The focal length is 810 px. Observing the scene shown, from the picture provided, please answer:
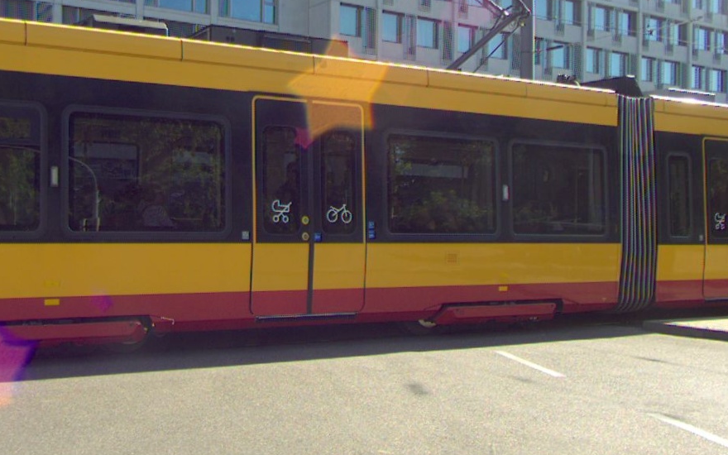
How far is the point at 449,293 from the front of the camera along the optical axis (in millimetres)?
10666

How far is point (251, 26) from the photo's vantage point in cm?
940

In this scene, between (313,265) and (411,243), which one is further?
(411,243)

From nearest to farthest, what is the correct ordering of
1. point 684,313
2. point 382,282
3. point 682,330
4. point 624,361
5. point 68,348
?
point 68,348 < point 624,361 < point 382,282 < point 682,330 < point 684,313

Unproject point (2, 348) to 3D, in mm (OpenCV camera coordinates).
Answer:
(-3596, 1177, 7662)

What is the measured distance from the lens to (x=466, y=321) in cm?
1192

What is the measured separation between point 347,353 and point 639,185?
670 cm

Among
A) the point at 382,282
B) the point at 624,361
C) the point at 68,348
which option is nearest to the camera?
the point at 68,348

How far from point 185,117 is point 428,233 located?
11.4ft

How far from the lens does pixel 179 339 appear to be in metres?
9.15

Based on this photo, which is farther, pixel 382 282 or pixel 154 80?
pixel 382 282

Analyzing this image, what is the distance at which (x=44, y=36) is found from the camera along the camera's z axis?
754 centimetres

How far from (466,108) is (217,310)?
4276 mm

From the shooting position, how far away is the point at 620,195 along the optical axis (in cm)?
1253

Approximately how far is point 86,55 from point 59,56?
287 mm

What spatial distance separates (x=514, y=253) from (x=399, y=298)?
1.84 m

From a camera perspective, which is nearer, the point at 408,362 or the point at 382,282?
the point at 408,362

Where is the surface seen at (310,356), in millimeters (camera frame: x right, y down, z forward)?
(-578, 1294, 8553)

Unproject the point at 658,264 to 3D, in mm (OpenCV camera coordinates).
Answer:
(4197, 506, 13077)

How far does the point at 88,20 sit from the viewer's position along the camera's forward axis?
26.9 ft

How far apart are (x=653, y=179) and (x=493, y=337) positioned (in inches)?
169

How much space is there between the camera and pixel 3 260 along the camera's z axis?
7.27 meters

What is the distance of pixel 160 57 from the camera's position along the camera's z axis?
8.32 m
